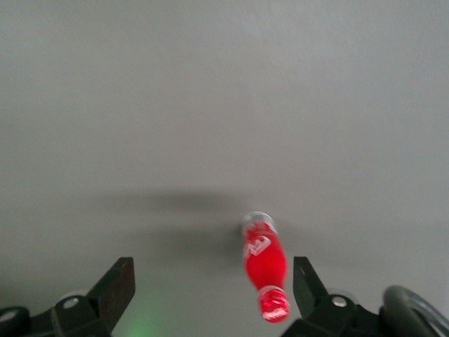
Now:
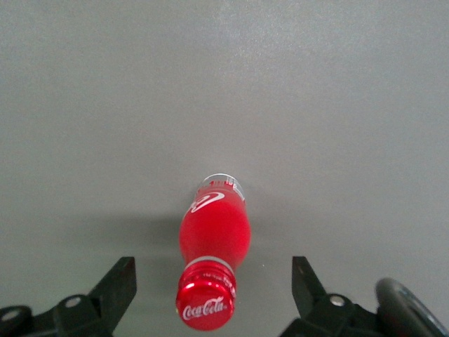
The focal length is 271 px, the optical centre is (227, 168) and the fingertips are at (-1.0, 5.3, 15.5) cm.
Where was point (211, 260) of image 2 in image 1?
[273, 288]
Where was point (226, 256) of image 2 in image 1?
[278, 283]
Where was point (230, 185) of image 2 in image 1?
[268, 226]
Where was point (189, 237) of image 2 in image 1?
[256, 273]
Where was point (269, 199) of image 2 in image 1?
[294, 227]
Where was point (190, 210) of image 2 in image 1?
[250, 252]
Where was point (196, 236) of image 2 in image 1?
[261, 273]
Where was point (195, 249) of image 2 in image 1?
[261, 281]
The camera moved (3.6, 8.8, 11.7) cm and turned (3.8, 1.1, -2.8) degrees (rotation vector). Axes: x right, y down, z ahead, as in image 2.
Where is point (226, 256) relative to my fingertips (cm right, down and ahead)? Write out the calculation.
In image 1: (278, 283)
Lens distortion: small
Without the rotation = (278, 283) rotated by (-3.8, -1.1, 2.8) degrees = (268, 307)
Parallax in y = 307 - 256 = 51 px
Pixels from centre = 307 - 168 = 139 px
Depth = (focal length · move down - pixels from centre · move ahead) / parallax = (271 · 8.8 - 139 · 11.7) / 51 = (2384.8 - 1626.3) / 51 = 758.5 / 51 = 14.9 cm
Right of the camera = (x - centre x) · depth / focal length = (226 - 227) · 14.9 / 271 = -0.1 cm
Down from the camera = (y - centre y) · depth / focal length = (256 - 168) · 14.9 / 271 = 4.8 cm
From the fingertips = (right, down, depth) - fingertips = (-0.1, 4.8, 14.9) - (-1.0, 5.3, 15.5) = (0.9, -0.5, -0.6) cm
Between the fingers? yes
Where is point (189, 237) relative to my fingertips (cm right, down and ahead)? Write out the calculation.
In image 1: (256, 273)
Lens distortion: small
Without the rotation = (256, 273) rotated by (-3.8, -1.1, 2.8) degrees = (246, 295)
Parallax in y = 295 - 237 = 58 px
Pixels from centre = 295 - 168 = 127 px
Depth = (focal length · move down - pixels from centre · move ahead) / parallax = (271 · 8.8 - 127 · 11.7) / 58 = (2384.8 - 1485.9) / 58 = 898.9 / 58 = 15.5 cm
Right of the camera = (x - centre x) · depth / focal length = (189 - 227) · 15.5 / 271 = -2.2 cm
Down from the camera = (y - centre y) · depth / focal length = (237 - 168) · 15.5 / 271 = 3.9 cm
From the fingertips = (right, down, depth) - fingertips = (-2.2, 3.9, 15.5) - (-1.0, 5.3, 15.5) = (-1.2, -1.4, 0.0) cm
Between the fingers? maybe
